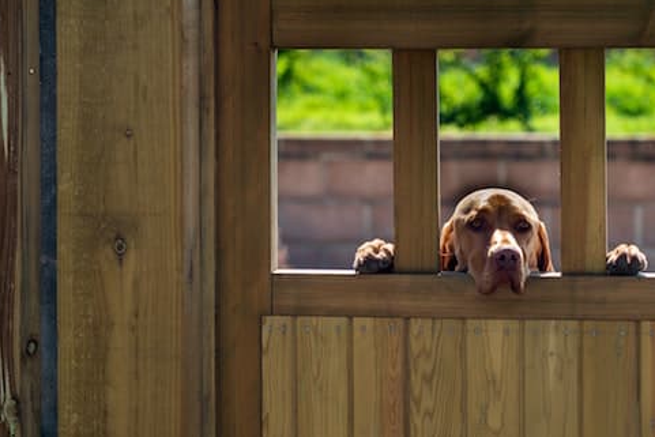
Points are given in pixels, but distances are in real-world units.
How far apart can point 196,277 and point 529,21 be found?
979 mm

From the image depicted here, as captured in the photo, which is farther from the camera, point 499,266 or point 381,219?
point 381,219

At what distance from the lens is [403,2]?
255 inches

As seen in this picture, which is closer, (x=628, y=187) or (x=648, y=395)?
(x=648, y=395)

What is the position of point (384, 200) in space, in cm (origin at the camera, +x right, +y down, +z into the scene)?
(33, -10, 1623)

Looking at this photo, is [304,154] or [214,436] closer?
[214,436]

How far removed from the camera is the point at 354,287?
21.6 ft

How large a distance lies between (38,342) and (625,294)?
4.80 ft

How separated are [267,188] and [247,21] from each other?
39cm

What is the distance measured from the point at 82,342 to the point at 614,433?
1.26 m

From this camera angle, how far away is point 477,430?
21.3ft

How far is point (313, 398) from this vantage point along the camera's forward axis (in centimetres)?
658

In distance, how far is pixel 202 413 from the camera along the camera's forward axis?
6.60 metres

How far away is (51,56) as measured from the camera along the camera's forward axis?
22.3 ft

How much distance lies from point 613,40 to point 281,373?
1100 mm

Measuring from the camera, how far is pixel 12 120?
6744 millimetres

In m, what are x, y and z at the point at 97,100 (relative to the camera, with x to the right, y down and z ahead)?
(-0.54, -0.28, 6.53)

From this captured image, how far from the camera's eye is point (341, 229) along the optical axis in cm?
1617

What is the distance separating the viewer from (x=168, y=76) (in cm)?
645

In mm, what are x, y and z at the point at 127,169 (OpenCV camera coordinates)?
(-465, -114, 6517)

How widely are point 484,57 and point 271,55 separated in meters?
12.6
